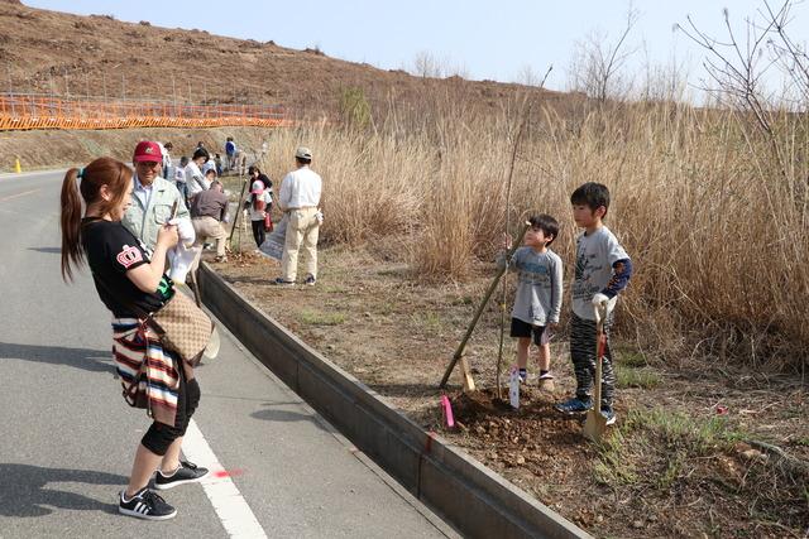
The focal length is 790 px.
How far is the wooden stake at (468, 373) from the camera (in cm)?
520.7
